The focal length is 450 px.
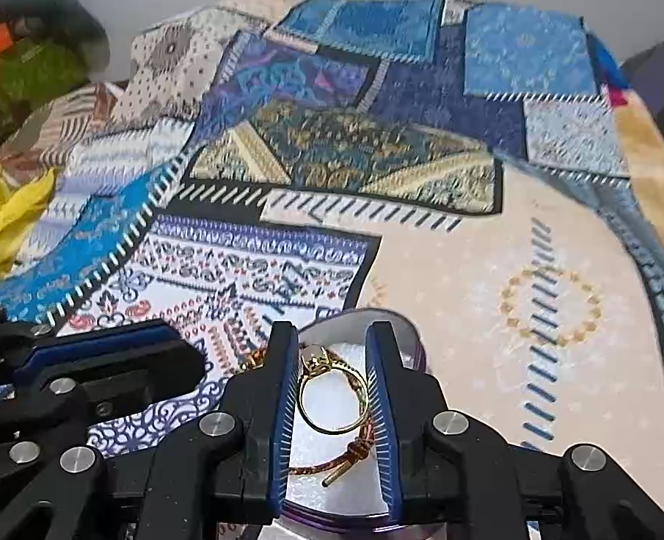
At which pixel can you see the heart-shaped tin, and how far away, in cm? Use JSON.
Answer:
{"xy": [415, 350], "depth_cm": 18.2}

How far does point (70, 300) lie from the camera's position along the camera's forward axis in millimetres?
270

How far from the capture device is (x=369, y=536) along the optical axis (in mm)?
142

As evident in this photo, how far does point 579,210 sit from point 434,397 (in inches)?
9.86

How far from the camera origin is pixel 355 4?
72.3 cm

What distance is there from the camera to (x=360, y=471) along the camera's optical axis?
0.512 feet

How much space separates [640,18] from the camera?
3.397 feet

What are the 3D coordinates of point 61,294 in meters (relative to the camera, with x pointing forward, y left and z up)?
(0.274, 0.186, -0.021)

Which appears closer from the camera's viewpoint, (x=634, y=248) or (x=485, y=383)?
(x=485, y=383)

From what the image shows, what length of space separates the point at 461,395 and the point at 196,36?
60.4 cm

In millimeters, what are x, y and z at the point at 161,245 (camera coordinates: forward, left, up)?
(314, 124, 16)

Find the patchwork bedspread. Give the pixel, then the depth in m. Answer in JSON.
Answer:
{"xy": [544, 270], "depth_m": 0.233}

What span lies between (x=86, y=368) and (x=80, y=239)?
0.249 meters

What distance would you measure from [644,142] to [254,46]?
53.6 cm

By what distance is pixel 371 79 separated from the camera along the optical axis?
0.600 m

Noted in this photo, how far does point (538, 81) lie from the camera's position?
537 mm

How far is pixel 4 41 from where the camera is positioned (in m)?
1.102

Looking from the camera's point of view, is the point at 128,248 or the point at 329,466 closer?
the point at 329,466

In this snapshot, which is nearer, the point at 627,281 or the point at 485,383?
the point at 485,383

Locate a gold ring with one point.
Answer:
[330, 397]
